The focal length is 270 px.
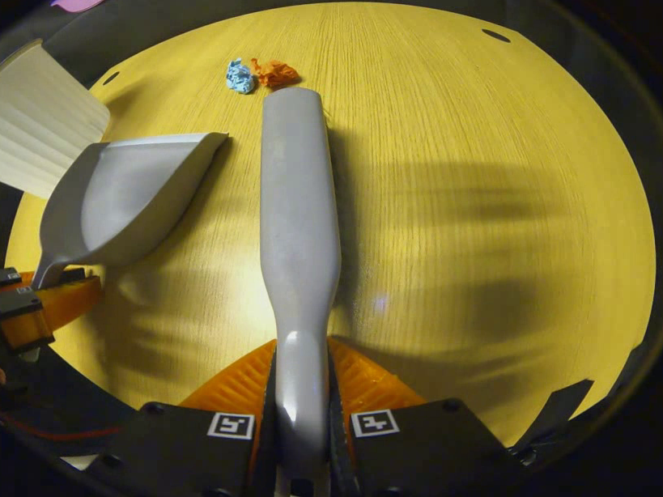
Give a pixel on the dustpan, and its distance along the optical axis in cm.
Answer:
(125, 197), 17.1 cm

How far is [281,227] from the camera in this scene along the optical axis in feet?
0.323

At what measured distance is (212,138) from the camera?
156mm

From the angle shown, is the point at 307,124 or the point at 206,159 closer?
the point at 307,124

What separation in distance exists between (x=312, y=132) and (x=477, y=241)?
0.358 ft

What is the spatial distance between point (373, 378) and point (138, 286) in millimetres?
169

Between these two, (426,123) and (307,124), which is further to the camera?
(426,123)

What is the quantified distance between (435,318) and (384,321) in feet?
0.092

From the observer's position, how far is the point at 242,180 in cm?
16.6

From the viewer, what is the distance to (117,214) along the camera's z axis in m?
0.167

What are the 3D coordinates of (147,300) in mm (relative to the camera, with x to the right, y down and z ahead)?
(-127, 41, 150)

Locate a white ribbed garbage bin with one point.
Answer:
[27,128]

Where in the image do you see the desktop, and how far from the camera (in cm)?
(494, 208), 14.0 cm

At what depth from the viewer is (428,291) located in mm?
133

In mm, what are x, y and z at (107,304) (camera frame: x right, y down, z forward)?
(-178, 50, 152)

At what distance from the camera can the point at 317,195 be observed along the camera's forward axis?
0.104m

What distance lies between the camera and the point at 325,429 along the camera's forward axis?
77mm

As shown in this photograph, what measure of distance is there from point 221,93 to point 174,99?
63 mm

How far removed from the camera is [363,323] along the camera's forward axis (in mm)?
133

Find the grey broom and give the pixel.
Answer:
(298, 208)
